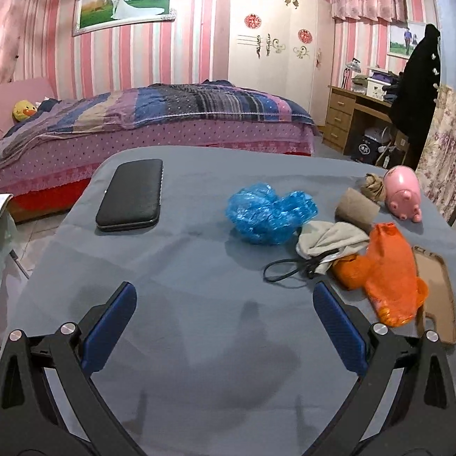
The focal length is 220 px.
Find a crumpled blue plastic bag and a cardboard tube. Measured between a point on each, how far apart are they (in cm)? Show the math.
Crumpled blue plastic bag: pixel (269, 216), depth: about 20.6 cm
Cardboard tube: pixel (357, 209), depth: about 24.1 cm
Offset across the image: about 12.8 cm
Depth offset = 24.1 - 20.6 = 3.5 cm
Distance = sqrt(offset across the image^2 + depth offset^2) = sqrt(12.8^2 + 3.5^2) = 13.3 cm
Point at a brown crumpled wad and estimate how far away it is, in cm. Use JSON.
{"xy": [373, 186], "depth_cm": 28.8}
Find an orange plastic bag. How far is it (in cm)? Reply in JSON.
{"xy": [385, 277], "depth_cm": 17.4}
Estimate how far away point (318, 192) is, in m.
0.30
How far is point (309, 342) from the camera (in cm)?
14.2
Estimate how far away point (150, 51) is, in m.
1.99
